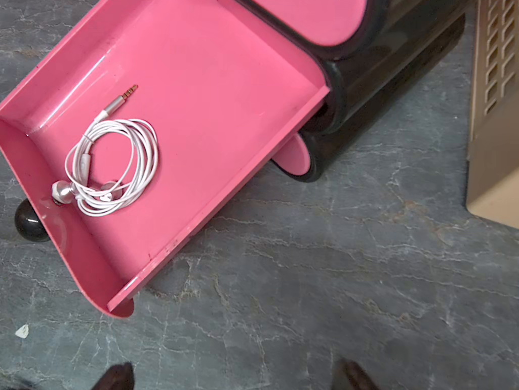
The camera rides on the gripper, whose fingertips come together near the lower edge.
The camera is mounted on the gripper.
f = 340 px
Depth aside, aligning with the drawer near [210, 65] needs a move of 0.015 m left and 0.052 m up.
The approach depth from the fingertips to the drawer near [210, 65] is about 0.197 m.
